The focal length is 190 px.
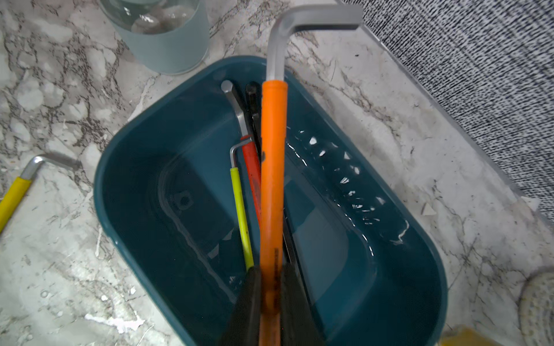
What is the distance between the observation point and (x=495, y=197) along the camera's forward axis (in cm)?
24.0

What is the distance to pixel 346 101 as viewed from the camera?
23.8 centimetres

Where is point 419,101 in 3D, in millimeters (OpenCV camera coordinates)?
(193, -82, 251)

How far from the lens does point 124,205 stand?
14.4 cm

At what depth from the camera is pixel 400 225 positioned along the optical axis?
0.513ft

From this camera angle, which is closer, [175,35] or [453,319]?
[175,35]

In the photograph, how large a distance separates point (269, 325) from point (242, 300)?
0.067ft

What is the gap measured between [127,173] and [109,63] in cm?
13.5

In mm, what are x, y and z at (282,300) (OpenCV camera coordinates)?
(4, 46, 73)

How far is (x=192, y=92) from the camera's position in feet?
0.499

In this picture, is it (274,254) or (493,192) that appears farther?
(493,192)

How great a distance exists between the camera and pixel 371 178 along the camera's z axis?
153 mm

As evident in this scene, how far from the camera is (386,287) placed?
0.181m

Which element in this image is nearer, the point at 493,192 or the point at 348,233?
the point at 348,233

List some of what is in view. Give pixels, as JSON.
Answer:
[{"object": "teal storage box", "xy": [135, 210]}, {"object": "orange-sleeved hex key", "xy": [271, 179]}]

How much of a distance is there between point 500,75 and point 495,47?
27 mm

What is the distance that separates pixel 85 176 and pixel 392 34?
36.6 cm

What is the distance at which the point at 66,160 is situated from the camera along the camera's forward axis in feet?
0.602
